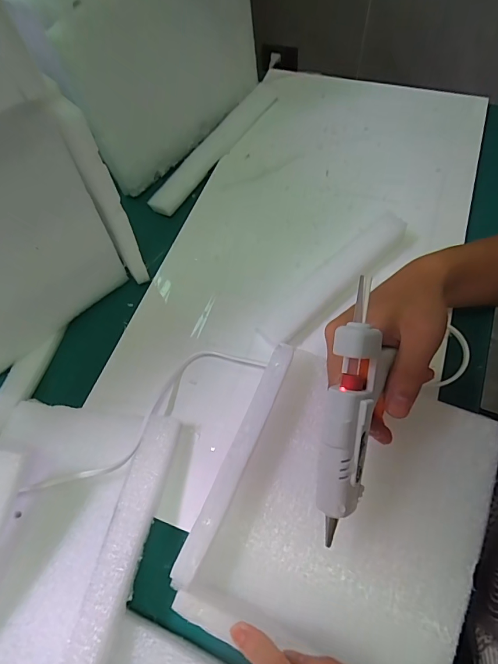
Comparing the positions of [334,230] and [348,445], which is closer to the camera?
[348,445]

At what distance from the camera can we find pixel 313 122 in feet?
1.710

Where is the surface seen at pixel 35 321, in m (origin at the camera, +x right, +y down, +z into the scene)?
(-0.212, -0.011, 0.383)

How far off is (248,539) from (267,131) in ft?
1.583

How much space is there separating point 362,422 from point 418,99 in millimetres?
496

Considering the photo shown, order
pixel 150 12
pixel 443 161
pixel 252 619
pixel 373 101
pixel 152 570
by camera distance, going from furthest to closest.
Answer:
pixel 373 101 → pixel 443 161 → pixel 150 12 → pixel 152 570 → pixel 252 619

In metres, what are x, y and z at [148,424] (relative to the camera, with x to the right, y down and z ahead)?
(-0.084, 0.078, 0.323)

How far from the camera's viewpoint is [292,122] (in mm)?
529

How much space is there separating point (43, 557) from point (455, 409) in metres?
0.327

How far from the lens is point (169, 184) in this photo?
0.477 meters

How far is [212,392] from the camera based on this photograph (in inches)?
14.05

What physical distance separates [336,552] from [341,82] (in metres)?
0.602

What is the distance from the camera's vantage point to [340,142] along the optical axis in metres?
0.502

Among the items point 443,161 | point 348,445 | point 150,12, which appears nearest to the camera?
point 348,445

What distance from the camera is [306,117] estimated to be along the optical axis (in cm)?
53.1

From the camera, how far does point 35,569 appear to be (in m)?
0.274

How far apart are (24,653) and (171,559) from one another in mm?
104

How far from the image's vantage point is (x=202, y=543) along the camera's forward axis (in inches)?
10.15

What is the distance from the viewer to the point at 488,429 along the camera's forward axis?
0.293 metres

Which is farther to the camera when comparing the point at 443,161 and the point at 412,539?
the point at 443,161

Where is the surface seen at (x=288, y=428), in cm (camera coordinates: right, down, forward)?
(3.2, 7.8, 31.4)

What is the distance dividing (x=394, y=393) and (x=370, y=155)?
350 mm
